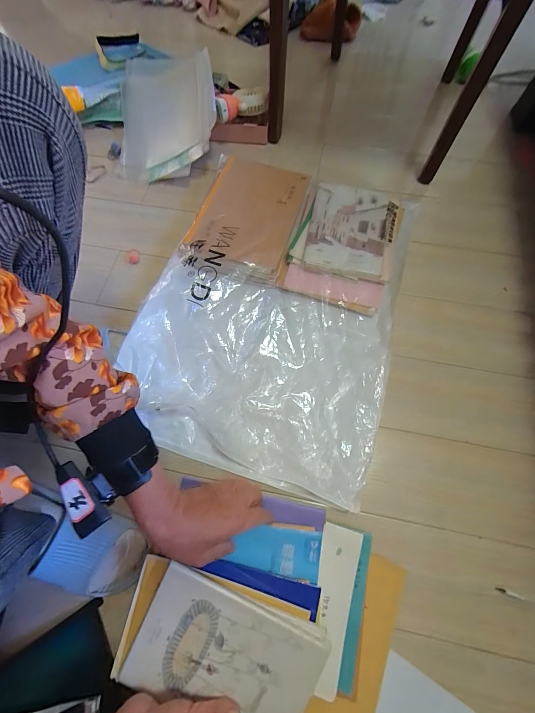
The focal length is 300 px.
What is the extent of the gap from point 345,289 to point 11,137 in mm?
477

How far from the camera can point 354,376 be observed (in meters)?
0.493

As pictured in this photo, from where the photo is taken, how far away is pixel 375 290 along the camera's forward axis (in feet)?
1.808

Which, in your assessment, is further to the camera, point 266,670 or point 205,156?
point 205,156

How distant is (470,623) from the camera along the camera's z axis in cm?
39.4

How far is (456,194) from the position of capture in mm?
680

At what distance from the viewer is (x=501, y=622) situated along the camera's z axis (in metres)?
0.391

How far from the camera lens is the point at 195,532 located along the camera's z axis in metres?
0.306

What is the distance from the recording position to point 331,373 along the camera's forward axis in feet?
1.649

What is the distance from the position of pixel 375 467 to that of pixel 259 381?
22.6cm

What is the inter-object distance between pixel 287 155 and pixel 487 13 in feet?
1.818

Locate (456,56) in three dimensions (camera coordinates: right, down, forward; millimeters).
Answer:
(494, -785, 778)

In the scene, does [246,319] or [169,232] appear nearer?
[246,319]

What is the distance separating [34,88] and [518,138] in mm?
1004

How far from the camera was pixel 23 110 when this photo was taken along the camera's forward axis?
0.204 m

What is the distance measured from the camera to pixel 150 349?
1.552ft

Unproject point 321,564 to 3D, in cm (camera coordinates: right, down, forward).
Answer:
(7.4, 28.1, 40.2)

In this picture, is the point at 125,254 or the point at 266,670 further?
the point at 125,254

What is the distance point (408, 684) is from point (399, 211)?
752 mm

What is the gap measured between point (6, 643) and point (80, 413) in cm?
39.7

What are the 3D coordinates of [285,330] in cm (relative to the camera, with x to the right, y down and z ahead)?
(3.2, -4.6, 52.4)

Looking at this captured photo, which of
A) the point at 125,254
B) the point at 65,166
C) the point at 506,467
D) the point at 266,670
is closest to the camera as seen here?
the point at 65,166

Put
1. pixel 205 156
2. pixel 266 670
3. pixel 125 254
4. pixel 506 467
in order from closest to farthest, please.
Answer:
pixel 266 670, pixel 506 467, pixel 125 254, pixel 205 156
